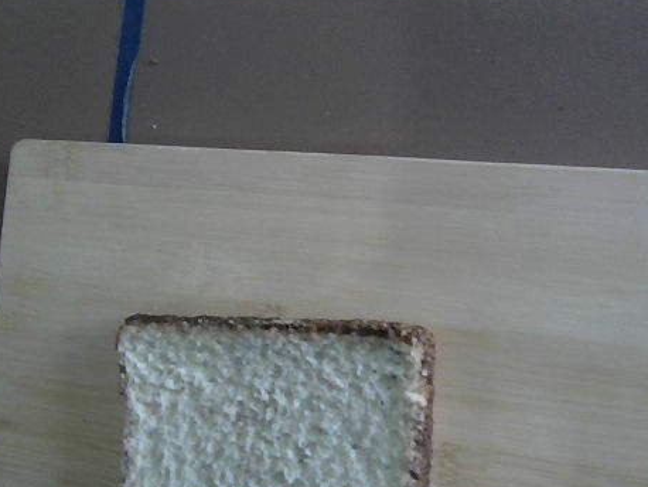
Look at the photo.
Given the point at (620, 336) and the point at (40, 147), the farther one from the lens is the point at (40, 147).
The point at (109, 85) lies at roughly 28.0 centimetres from the camera.
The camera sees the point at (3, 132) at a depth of 29.4 centimetres.
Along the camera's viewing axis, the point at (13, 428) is 25.9 centimetres out.
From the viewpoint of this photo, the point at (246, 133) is 25.9 centimetres away.
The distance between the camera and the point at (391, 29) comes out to 24.5 centimetres.
